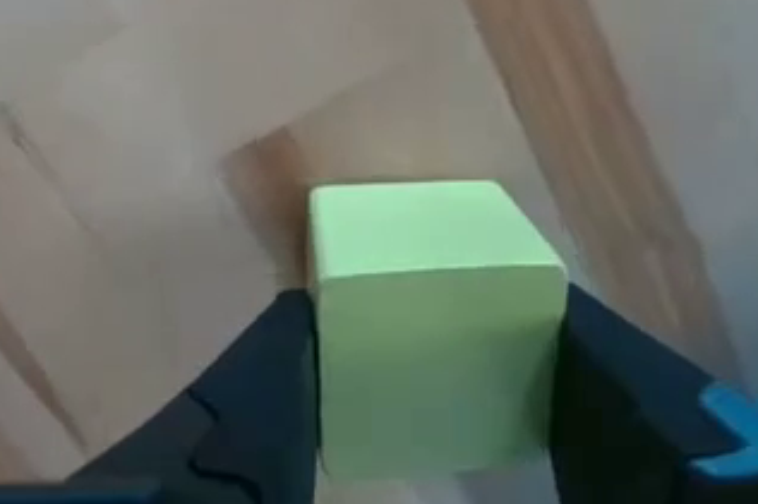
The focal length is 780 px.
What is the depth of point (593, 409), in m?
0.08
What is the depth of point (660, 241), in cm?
12.9
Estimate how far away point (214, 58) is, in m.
0.11
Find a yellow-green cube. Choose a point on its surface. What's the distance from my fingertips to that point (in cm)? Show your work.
Where the fingertips would meet: pixel (422, 323), depth ≈ 10.9 cm
Yellow-green cube: pixel (435, 320), depth ≈ 9.2 cm
Ahead = object depth - fingertip depth = 9.2 - 10.9 = -1.7 cm
Right of the fingertips ≈ 0.0 cm
Down from the fingertips ≈ -0.3 cm
Total distance = sqrt(ahead^2 + right^2 + down^2) = sqrt((-1.7)^2 + 0.0^2 + (-0.3)^2) = 1.7 cm
